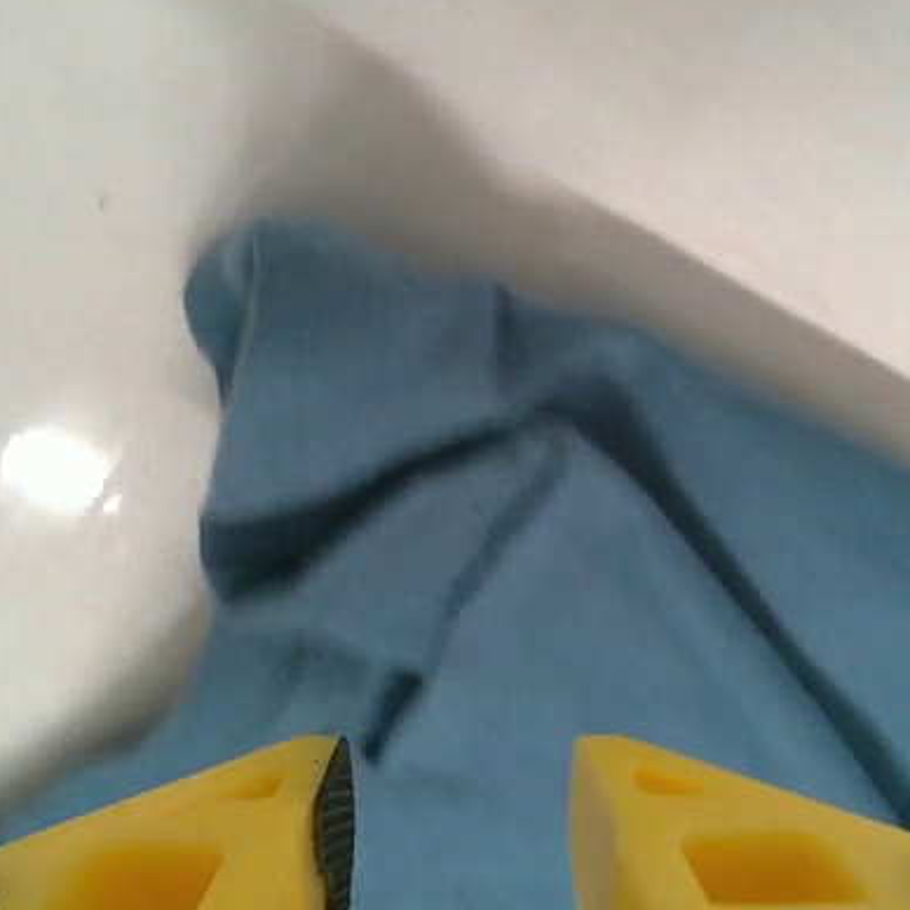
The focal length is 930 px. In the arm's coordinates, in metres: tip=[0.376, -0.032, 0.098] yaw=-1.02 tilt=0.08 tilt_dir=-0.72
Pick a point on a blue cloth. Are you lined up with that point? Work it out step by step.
Blue cloth: pixel (500, 528)
Where the gripper would land: (424, 490)
Gap right in the picture ≈ 0.013 m
Gap up in the picture ≈ -0.009 m
Picture right, in the arm's axes = (cos(yaw), sin(yaw)) = (cos(-1.02), sin(-1.02)) = (0.523, -0.852)
Picture up, in the arm's axes = (-sin(yaw), cos(yaw)) = (0.852, 0.523)
Move = gap right × picture right + gap up × picture up = 0.013 × (0.523, -0.852) + (-0.009) × (0.852, 0.523) = (-0.001, -0.016) m
Goal = tip + move = (0.376, -0.032) + (-0.001, -0.016) = (0.375, -0.048) m
Length of the move = √((-0.001)² + (-0.016)²) = 0.016 m
Lined up (within 0.02 m)? 0.016 < 0.02, so yes
